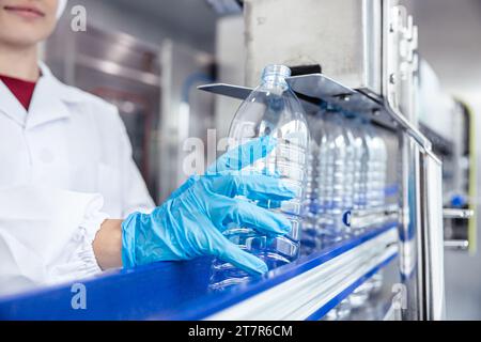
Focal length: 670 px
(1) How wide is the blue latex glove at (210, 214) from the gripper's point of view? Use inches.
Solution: Roughly 4.6 in
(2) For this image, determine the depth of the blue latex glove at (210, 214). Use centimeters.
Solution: Roughly 69.9 cm
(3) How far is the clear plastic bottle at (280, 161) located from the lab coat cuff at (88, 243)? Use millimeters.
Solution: Roughly 237 mm
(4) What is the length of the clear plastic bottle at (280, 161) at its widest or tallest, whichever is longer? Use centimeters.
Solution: Roughly 24.7 cm
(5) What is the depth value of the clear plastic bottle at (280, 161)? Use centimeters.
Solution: Roughly 75.0 cm
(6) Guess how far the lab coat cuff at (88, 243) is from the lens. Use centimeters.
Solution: Roughly 75.8 cm
